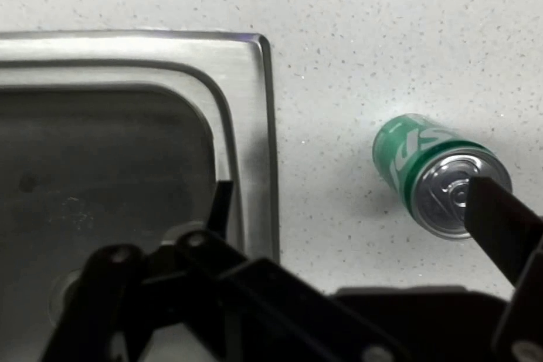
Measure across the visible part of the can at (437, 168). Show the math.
Real size ≈ 5.0 cm
Opposite edges: (404, 205), (465, 139)
Size in pixels = sqrt((465 - 404)^2 + (205 - 139)^2) = 90 px
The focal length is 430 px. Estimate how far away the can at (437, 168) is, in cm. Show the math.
Depth = focal length * real size / size in pixels = 430 * 5.0 / 90 = 23.9 cm
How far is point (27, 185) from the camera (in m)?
0.484
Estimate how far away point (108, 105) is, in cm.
45.7
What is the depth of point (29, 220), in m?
0.496
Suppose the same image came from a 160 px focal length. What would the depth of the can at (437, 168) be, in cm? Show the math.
Depth = focal length * real size / size in pixels = 160 * 5.0 / 90 = 8.9 cm
